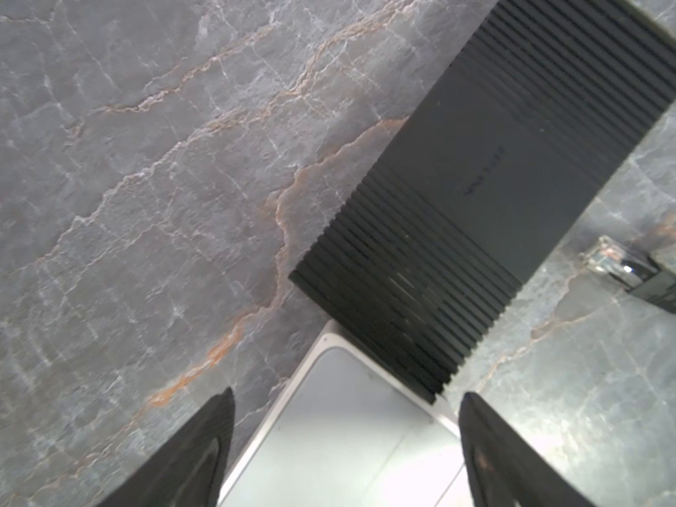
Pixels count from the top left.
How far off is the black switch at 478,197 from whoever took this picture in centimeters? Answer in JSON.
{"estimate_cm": 9.4}

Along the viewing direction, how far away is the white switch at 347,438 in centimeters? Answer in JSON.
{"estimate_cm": 12.6}

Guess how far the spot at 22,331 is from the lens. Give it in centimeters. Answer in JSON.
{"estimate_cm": 13.6}

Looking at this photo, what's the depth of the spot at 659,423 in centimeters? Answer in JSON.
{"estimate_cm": 11.8}

